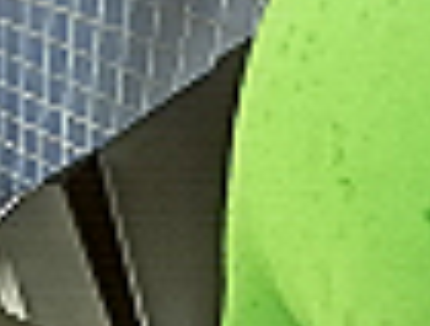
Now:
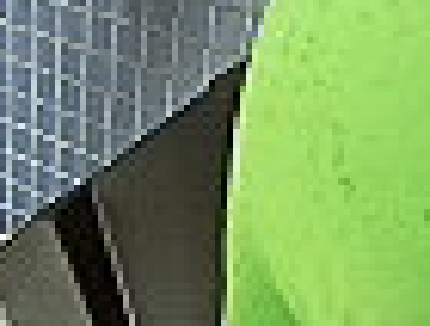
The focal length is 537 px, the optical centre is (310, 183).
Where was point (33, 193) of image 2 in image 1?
[40, 163]
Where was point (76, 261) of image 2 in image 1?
[82, 224]
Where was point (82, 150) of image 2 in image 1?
[87, 120]
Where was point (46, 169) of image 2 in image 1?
[52, 138]
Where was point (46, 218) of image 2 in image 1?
[52, 183]
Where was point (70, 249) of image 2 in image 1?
[76, 210]
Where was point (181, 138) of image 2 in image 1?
[186, 115]
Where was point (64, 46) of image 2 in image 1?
[78, 20]
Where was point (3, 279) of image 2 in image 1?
[9, 239]
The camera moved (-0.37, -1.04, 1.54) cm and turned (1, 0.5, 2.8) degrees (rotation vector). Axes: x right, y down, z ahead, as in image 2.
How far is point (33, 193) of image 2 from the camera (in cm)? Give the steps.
In image 1: (40, 163)
Lens distortion: small
With the camera's turn undone = (40, 163) rotated by (-1, -0.5, -2.8) degrees = (34, 186)
Parallax in y = 186 - 193 = -7 px, too small to triangulate
Depth by eye ~ 90.2 cm
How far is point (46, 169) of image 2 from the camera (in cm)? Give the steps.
In image 1: (52, 138)
Lens distortion: small
With the camera's turn undone = (52, 138) rotated by (-1, -0.5, -2.8) degrees = (45, 160)
Parallax in y = 160 - 169 = -9 px, too small to triangulate
Depth by eye ~ 87.1 cm
